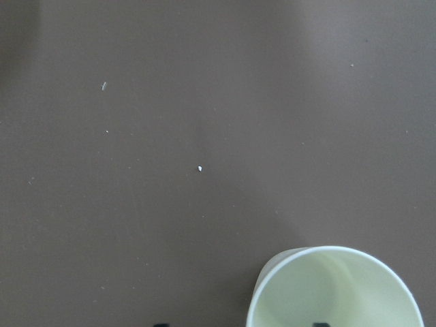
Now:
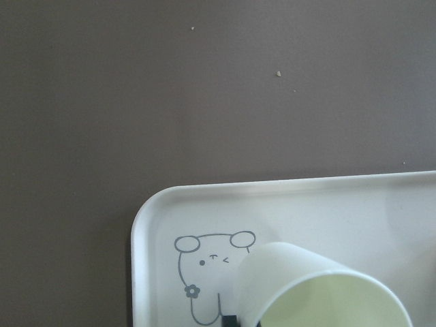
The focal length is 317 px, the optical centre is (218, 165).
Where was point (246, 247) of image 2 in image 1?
out of view
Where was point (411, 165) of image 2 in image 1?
out of view
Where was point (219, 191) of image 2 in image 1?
out of view
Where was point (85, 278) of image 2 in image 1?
out of view
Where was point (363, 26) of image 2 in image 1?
out of view
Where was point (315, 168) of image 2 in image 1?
out of view
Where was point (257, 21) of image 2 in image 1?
out of view
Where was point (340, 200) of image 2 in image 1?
out of view
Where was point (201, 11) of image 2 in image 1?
out of view
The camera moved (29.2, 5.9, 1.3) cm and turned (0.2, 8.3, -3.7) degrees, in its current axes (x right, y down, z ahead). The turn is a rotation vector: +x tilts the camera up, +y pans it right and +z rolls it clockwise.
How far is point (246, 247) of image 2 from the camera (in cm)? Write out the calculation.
Same point in image 1: out of view, so can't triangulate
Depth ≈ 23.7 cm
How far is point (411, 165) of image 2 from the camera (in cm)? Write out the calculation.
Same point in image 1: out of view, so can't triangulate
Depth ≈ 26.3 cm
